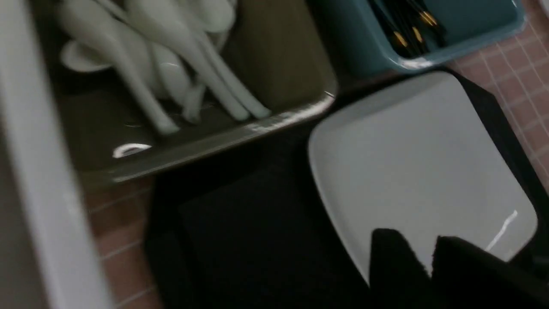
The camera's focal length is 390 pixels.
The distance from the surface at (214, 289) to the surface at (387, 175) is 0.215m.
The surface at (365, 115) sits 0.427m from the camera.
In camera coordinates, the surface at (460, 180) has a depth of 0.448m.
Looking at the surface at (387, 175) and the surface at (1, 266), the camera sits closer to the surface at (1, 266).
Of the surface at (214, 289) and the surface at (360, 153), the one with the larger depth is the surface at (360, 153).
